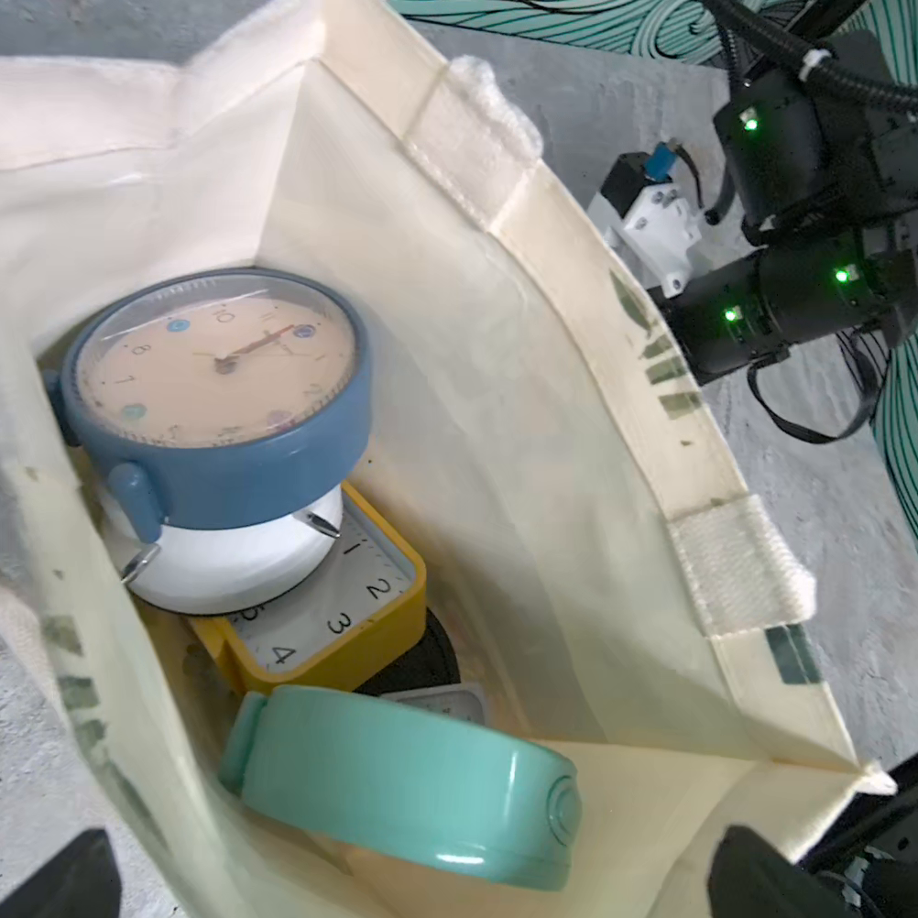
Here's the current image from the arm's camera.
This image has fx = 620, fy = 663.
(1) Which way should the blue-rimmed alarm clock located at column 210, row 391 slide to get farther from the centre of the photo, right or left?
(A) right (B) left
Solution: B
(2) If the blue-rimmed alarm clock located at column 210, row 391 slid steadily leftward across the picture while the yellow square clock located at column 350, row 617 stayed put, would their side-to-side gap shrink at first?
(A) no (B) yes
Solution: A
